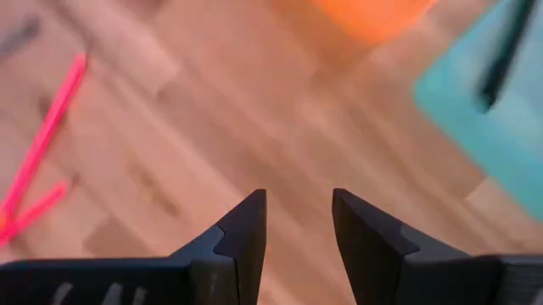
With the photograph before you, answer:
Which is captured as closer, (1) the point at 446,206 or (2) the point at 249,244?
(2) the point at 249,244

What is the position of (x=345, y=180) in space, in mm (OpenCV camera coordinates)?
(60, 24, 238)

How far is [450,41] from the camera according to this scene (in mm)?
236

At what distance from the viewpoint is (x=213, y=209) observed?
9.43 inches

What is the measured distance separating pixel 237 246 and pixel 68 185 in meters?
0.250

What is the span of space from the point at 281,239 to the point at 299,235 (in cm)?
1.7

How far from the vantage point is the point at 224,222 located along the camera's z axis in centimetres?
7.5

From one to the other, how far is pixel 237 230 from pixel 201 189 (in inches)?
7.02

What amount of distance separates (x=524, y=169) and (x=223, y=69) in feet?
0.905

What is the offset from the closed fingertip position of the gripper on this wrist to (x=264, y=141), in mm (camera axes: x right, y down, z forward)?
(-21, -29, 130)

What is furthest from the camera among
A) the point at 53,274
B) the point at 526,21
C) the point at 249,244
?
the point at 526,21

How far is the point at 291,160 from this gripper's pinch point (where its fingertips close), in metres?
0.130

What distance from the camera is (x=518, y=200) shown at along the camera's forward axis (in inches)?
9.29

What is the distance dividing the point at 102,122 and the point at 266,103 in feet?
0.480

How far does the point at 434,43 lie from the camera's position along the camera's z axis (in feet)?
0.777

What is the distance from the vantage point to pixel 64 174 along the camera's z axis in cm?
24.1

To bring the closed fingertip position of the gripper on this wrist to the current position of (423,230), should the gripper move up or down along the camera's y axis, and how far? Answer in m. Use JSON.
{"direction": "down", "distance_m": 0.049}

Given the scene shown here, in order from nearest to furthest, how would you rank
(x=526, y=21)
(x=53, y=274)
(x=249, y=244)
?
(x=53, y=274)
(x=249, y=244)
(x=526, y=21)

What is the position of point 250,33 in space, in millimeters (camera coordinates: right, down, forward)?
(-23, -105, 239)

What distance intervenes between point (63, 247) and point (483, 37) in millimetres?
412

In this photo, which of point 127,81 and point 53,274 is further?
point 127,81

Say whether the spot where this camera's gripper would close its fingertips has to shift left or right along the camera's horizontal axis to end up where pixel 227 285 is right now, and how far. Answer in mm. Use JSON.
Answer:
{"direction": "left", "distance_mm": 20}

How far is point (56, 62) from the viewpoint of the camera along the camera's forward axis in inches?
9.49

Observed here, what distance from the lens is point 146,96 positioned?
24.0 cm

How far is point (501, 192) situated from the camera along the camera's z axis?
0.236 metres

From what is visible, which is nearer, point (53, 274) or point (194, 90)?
point (53, 274)

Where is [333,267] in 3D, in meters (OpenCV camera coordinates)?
(0.049, 0.100, 0.238)
